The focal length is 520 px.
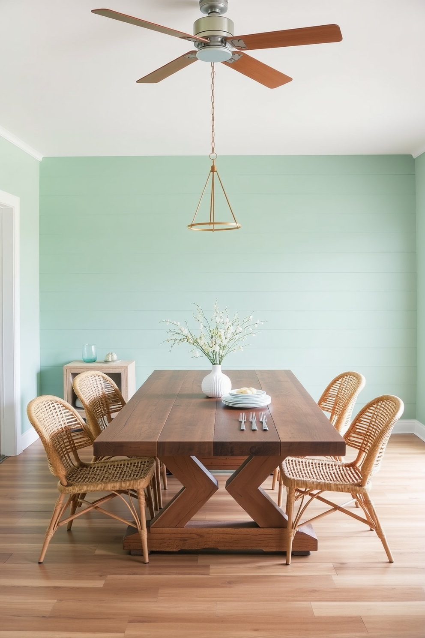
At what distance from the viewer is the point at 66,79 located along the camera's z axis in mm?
3176

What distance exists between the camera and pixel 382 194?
508 cm

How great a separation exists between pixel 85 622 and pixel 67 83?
2.95 metres

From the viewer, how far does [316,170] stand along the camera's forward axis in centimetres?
509

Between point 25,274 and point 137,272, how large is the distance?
3.41 feet

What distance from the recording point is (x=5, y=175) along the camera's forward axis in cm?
429

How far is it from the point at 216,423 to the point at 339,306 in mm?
2797

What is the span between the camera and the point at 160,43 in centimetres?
274

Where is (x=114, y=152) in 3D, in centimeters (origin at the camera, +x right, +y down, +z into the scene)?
(-93, -158, 498)

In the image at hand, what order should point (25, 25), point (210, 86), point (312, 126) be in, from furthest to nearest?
1. point (312, 126)
2. point (210, 86)
3. point (25, 25)

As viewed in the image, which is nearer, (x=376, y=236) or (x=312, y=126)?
(x=312, y=126)

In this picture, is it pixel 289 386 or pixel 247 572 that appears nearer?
pixel 247 572

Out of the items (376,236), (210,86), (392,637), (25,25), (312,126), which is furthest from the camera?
(376,236)

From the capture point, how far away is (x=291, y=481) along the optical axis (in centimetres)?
270

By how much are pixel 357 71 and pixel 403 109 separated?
0.90 metres

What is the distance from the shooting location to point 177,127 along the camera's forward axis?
13.8 feet

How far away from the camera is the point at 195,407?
305cm

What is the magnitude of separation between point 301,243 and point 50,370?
9.11ft

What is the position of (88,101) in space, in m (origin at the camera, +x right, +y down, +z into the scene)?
(-0.84, -1.48, 3.57)

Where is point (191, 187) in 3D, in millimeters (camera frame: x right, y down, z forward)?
(-207, -1283, 5121)

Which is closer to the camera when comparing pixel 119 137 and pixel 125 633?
pixel 125 633

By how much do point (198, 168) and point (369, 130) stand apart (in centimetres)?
164

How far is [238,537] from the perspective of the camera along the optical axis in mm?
2773
